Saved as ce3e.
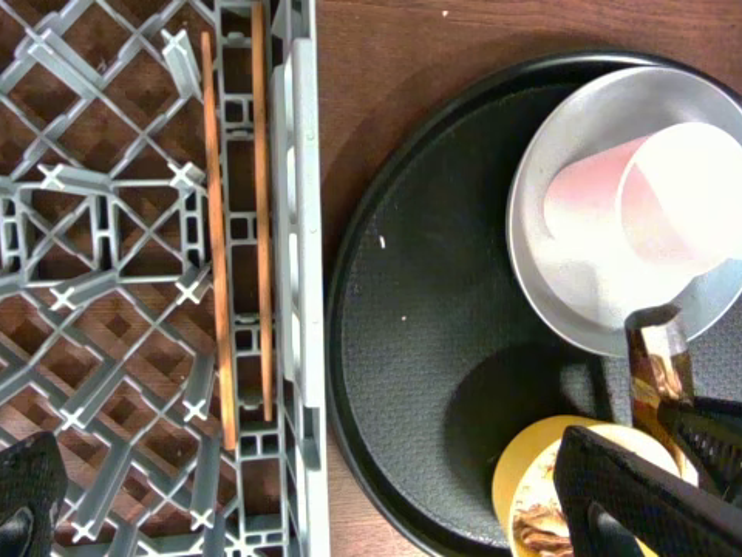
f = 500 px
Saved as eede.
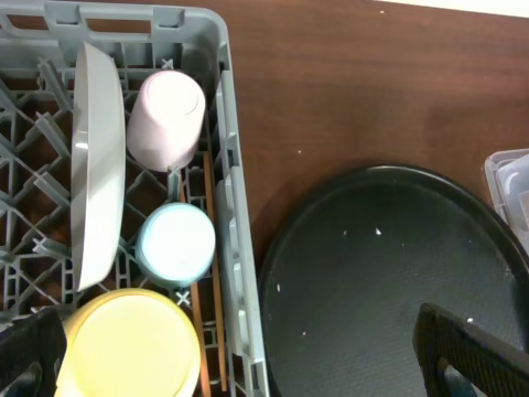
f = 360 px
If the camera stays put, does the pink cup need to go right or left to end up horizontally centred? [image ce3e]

Left

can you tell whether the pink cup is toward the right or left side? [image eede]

Left

